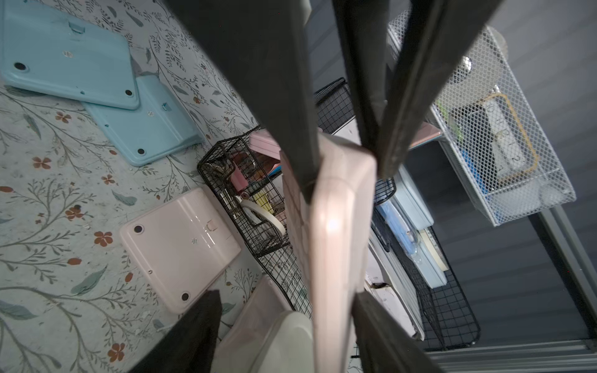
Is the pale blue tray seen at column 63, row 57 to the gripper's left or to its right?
left
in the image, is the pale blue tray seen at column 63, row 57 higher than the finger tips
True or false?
true
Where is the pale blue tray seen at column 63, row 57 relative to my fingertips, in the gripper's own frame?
27.1 cm to the left, 10.1 cm up, 21.8 cm forward
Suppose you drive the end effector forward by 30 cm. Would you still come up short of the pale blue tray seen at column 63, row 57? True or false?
false
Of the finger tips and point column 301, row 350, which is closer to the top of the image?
the finger tips
